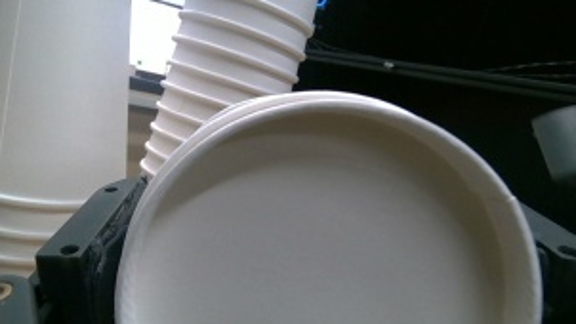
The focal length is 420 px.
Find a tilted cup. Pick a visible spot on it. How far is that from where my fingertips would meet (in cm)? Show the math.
Where the fingertips would meet: pixel (286, 225), depth: about 11.4 cm
Tilted cup: pixel (329, 277), depth: about 7.7 cm
Ahead = object depth - fingertip depth = 7.7 - 11.4 = -3.7 cm
Right of the fingertips: about 0.5 cm
Down from the fingertips: about 0.7 cm
Straight-line distance = sqrt(ahead^2 + right^2 + down^2) = sqrt((-3.7)^2 + 0.5^2 + 0.7^2) = 3.8 cm
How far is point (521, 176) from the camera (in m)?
1.00
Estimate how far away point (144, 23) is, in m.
2.02
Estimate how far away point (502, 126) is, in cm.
103.7
